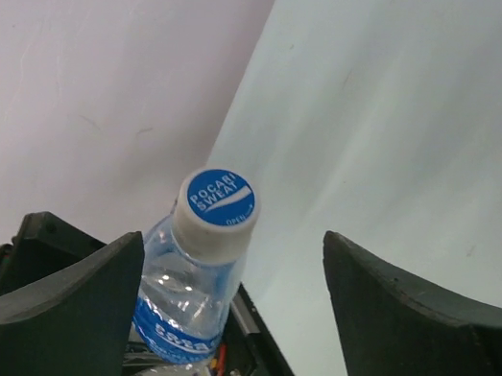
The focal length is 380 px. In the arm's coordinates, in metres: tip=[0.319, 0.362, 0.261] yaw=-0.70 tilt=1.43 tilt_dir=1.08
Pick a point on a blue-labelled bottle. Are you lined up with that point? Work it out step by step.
Blue-labelled bottle: at (194, 248)
Where the gripper would land if lowered vertically: (232, 238)
Error right in the image ≈ -0.001 m
Error up in the image ≈ -0.007 m
Image right, in the arm's axes = (cos(yaw), sin(yaw)) = (cos(-0.70), sin(-0.70)) = (0.765, -0.644)
Image up, in the arm's axes = (-sin(yaw), cos(yaw)) = (0.644, 0.765)
Move = error right × image right + error up × image up = -0.001 × (0.765, -0.644) + (-0.007) × (0.644, 0.765) = (-0.005, -0.005) m
Goal = tip + move = (0.319, 0.362) + (-0.005, -0.005) = (0.314, 0.357) m
Distance to move = √((-0.005)² + (-0.005)²) = 0.007 m
Lined up (within 0.02 m)? 0.007 < 0.02, so yes
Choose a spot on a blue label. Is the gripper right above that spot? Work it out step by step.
Blue label: at (222, 198)
Where the gripper would land if lowered vertically: (232, 238)
Error right in the image ≈ 0.014 m (measured parallel to the ground, though from here the point appears left of the landing spot)
Error up in the image ≈ 0.009 m
Image right, in the arm's axes = (cos(yaw), sin(yaw)) = (cos(-0.70), sin(-0.70)) = (0.765, -0.644)
Image up, in the arm's axes = (-sin(yaw), cos(yaw)) = (0.644, 0.765)
Move = error right × image right + error up × image up = 0.014 × (0.765, -0.644) + 0.009 × (0.644, 0.765) = (0.017, -0.002) m
Goal = tip + move = (0.319, 0.362) + (0.017, -0.002) = (0.336, 0.360) m
Distance to move = √(0.017² + (-0.002)²) = 0.017 m
Lined up (within 0.02 m)? 0.017 < 0.02, so yes
